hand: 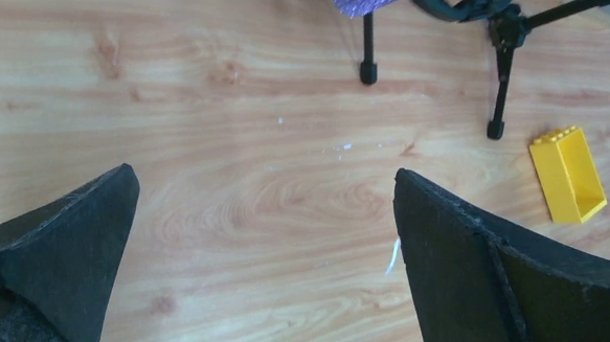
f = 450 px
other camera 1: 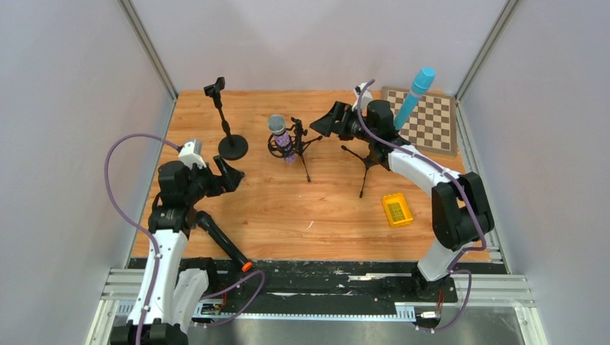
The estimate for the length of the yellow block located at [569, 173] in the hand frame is 10.8 cm.
